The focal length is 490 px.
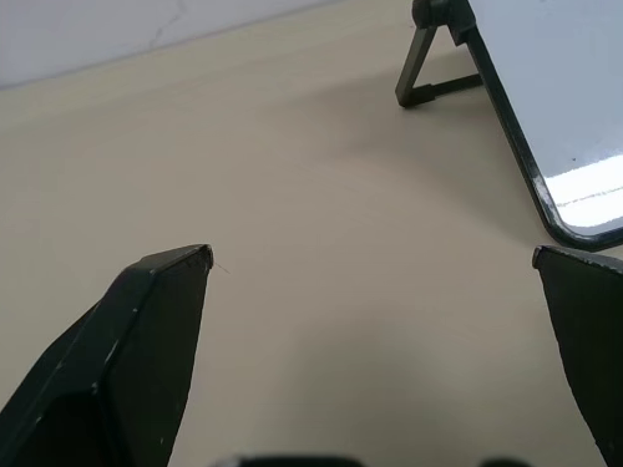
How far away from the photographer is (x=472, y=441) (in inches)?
4.99

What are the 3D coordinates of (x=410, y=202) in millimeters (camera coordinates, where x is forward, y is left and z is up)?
(223, -45, 14)

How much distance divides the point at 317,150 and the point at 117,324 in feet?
0.774

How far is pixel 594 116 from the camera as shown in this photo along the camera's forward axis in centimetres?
17.7

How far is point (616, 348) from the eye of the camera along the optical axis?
75 mm

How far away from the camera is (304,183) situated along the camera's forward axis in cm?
26.3

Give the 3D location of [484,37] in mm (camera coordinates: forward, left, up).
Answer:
(193, -70, 79)

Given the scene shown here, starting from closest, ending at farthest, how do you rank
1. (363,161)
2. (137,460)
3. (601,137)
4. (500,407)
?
1. (137,460)
2. (500,407)
3. (601,137)
4. (363,161)

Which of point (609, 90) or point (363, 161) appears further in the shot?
point (363, 161)

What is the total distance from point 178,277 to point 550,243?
14.5 centimetres

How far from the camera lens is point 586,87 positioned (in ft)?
0.591

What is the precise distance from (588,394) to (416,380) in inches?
2.74

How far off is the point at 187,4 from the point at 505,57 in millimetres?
530

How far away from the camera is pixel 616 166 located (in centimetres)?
17.1

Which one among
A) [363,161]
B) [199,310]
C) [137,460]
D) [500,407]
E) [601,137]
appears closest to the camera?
[137,460]

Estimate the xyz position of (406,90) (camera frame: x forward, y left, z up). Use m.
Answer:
(0.287, -0.057, 0.085)

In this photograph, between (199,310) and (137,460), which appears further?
(199,310)

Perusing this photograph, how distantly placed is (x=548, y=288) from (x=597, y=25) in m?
0.143

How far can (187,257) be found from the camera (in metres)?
0.092

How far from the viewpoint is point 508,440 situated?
0.123 metres

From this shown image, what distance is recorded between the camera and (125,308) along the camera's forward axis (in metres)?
0.070
